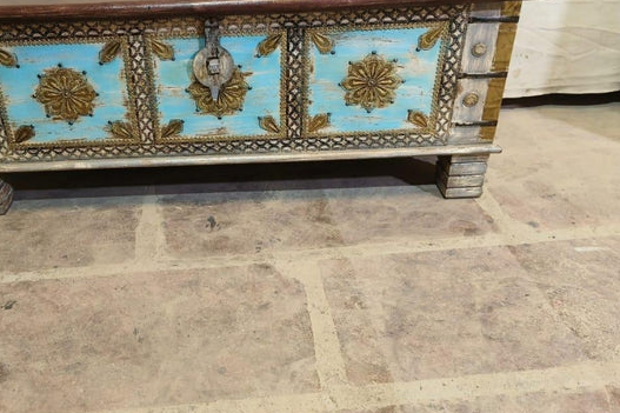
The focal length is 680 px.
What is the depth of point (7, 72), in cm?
120.2
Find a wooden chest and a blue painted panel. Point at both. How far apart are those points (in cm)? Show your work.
Wooden chest: at (219, 60), depth ≈ 118.3 cm
Blue painted panel: at (357, 51), depth ≈ 118.5 cm
Gap in the image plane ≈ 23.9 cm
Depth gap = 118.5 − 118.3 = 0.2 cm
Distance = √(gap in the image plane² + depth gap²) = √(23.9² + 0.2²) = 23.9 cm
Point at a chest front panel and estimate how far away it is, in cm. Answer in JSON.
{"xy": [234, 115], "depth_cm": 123.9}
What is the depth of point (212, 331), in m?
1.067
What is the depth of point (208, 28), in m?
1.160
